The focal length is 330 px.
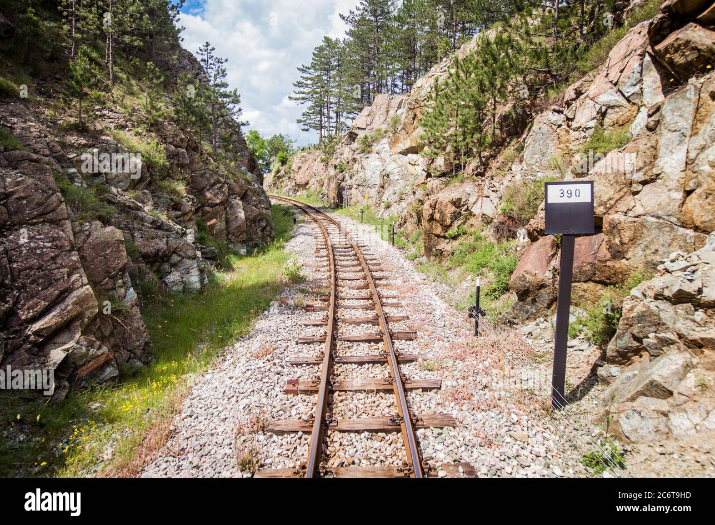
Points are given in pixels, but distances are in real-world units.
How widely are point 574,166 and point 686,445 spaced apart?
7.13 meters

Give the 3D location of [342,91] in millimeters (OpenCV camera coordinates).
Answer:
(-2169, -24943, 48087)

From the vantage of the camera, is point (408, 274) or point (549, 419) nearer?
point (549, 419)

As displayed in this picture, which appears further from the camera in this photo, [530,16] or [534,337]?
[530,16]

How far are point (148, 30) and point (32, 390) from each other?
984 inches

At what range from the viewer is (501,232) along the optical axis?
1085 cm

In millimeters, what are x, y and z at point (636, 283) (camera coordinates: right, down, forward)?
(4782, 357, 5631)

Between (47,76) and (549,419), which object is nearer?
(549,419)

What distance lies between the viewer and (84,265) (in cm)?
705

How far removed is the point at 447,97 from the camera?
1595 centimetres

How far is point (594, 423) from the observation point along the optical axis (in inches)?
186

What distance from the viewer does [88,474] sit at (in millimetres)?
4427

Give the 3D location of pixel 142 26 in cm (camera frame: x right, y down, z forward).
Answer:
(-1359, -1491, 2084)

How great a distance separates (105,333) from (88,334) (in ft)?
1.24

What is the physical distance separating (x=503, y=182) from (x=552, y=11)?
21.9ft

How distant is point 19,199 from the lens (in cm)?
628

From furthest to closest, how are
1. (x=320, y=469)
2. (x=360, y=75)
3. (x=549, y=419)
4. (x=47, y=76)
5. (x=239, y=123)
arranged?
(x=360, y=75), (x=239, y=123), (x=47, y=76), (x=549, y=419), (x=320, y=469)

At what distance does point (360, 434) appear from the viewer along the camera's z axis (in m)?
4.83

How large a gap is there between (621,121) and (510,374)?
7165 millimetres

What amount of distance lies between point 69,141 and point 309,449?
12.4 metres

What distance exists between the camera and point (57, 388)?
17.9 feet

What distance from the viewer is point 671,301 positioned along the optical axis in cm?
461

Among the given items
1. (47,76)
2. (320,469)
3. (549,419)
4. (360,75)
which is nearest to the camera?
(320,469)
